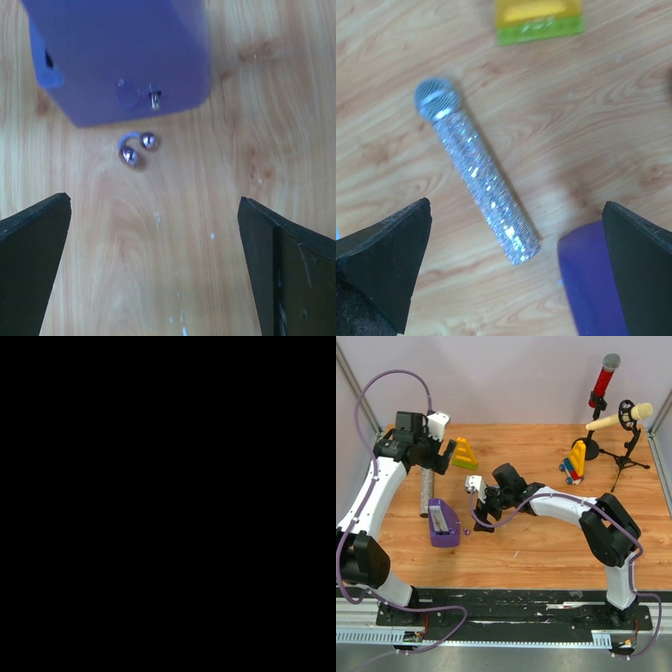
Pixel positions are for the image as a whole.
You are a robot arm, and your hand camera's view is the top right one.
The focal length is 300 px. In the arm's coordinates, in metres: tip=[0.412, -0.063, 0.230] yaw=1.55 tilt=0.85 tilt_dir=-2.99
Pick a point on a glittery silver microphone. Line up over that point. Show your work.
Glittery silver microphone: pixel (476, 168)
Where the gripper would land: (551, 175)
Offset right in the picture ~ -0.080 m
Offset up in the picture ~ 0.008 m
Picture right, in the arm's axes = (cos(yaw), sin(yaw)) = (cos(1.55), sin(1.55)) = (0.021, 1.000)
Picture up, in the arm's axes = (-sin(yaw), cos(yaw)) = (-1.000, 0.021)
Move = offset right * picture right + offset up * picture up = -0.080 * (0.021, 1.000) + 0.008 * (-1.000, 0.021) = (-0.010, -0.080) m
New position = tip + move = (0.412, -0.063) + (-0.010, -0.080) = (0.402, -0.143) m
Length of the move = sqrt((-0.010)**2 + (-0.080)**2) = 0.081 m
Lined up to begin with (within 0.02 m)? 0.081 >= 0.02, so no
